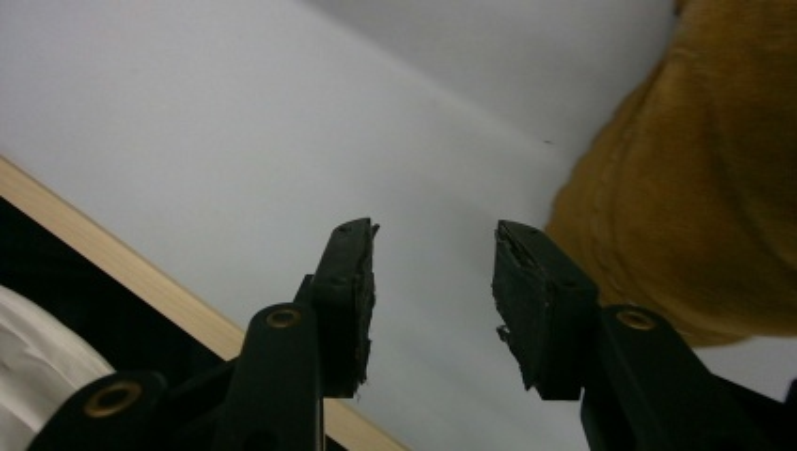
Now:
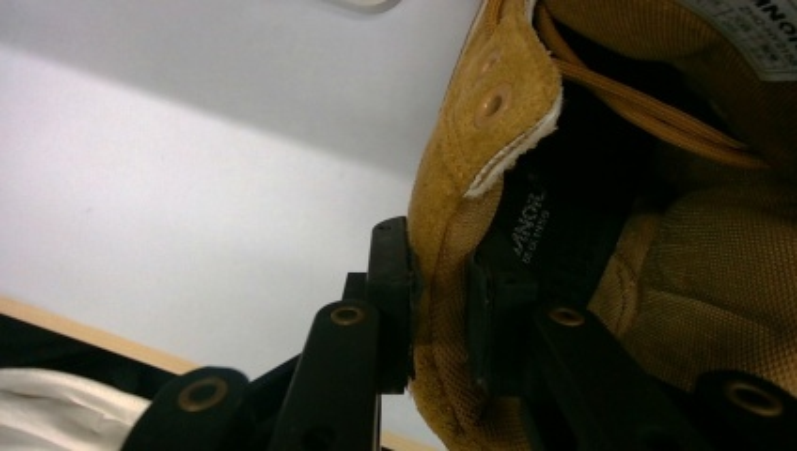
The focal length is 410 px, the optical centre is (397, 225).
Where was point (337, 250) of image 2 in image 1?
[401, 185]
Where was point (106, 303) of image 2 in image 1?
[104, 180]
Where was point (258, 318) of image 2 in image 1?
[279, 243]
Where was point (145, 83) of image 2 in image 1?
out of view
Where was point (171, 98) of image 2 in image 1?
out of view
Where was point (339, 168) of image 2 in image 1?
[432, 93]
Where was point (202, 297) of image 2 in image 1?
[221, 201]
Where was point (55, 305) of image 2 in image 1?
[43, 167]
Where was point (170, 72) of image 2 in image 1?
out of view
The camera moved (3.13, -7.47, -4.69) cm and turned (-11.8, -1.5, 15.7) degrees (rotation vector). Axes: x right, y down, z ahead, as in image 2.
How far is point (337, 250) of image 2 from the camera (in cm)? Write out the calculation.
In image 1: (401, 185)
Lens distortion: small
Corrected for the turn = (401, 185) rotated by (11.8, 1.5, -15.7) degrees = (389, 97)
Parallax in y = 97 - 250 = -153 px
Pixels from centre = 97 - 225 = -128 px
Depth = (focal length * move down - pixels from centre * move ahead) / parallax = (410 * (-7.47) - (-128) * (-4.69)) / (-153) = (-3062.7 - 600.32) / (-153) = -3663.02 / (-153) = 23.9 cm
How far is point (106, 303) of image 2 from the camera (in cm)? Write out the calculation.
In image 1: (104, 180)
Lens distortion: small
Corrected for the turn = (104, 180) rotated by (11.8, 1.5, -15.7) degrees = (100, 176)
Parallax in y = 176 - 303 = -127 px
Pixels from centre = 176 - 225 = -49 px
Depth = (focal length * move down - pixels from centre * move ahead) / parallax = (410 * (-7.47) - (-49) * (-4.69)) / (-127) = (-3062.7 - 229.81) / (-127) = -3292.51 / (-127) = 25.9 cm
